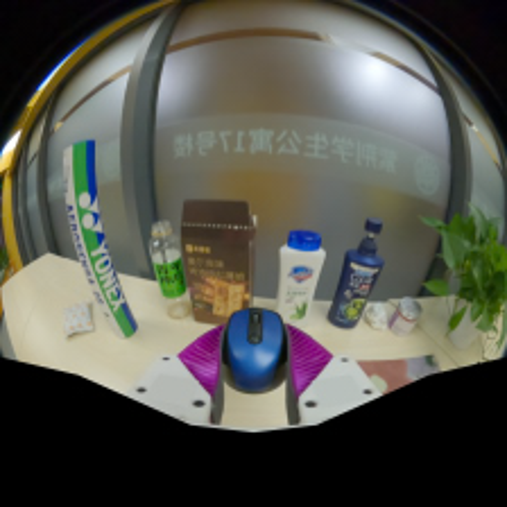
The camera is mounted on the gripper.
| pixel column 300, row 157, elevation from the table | 333 millimetres |
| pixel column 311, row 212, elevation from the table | 196 millimetres |
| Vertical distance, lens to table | 318 millimetres |
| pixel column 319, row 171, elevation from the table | 304 millimetres |
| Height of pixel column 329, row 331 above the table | 0 millimetres |
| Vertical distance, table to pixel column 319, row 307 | 0 millimetres |
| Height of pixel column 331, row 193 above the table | 253 millimetres |
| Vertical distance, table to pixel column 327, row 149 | 361 millimetres |
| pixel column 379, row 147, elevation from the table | 397 millimetres |
